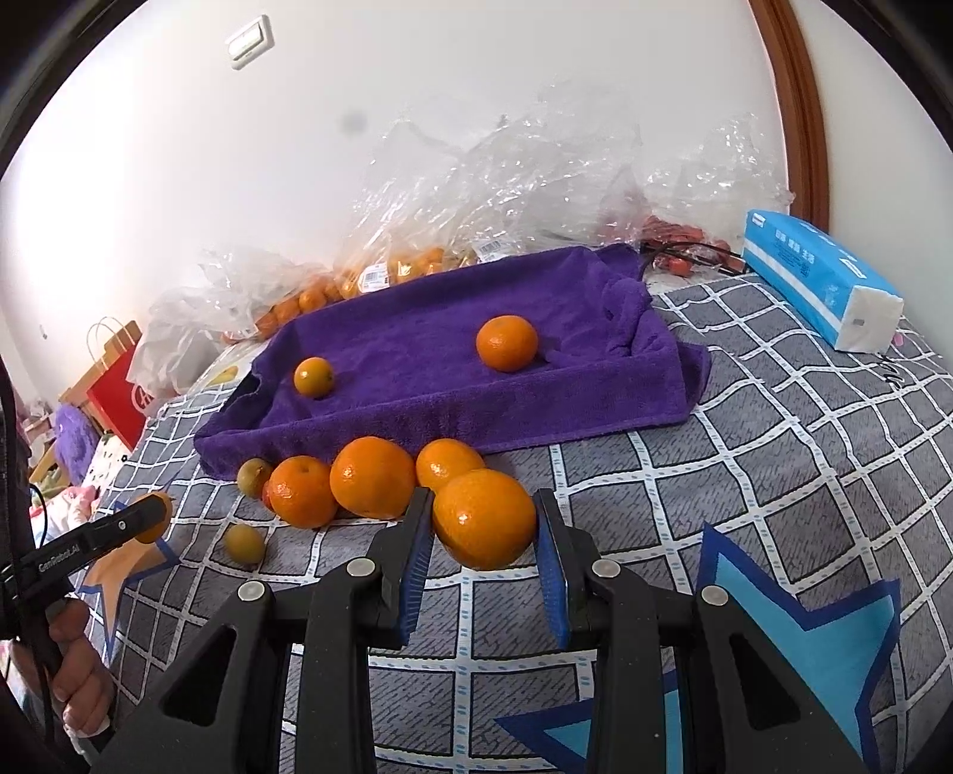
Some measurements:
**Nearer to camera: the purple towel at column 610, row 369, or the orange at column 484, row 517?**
The orange.

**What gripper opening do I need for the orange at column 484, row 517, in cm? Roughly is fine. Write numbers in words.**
Three centimetres.

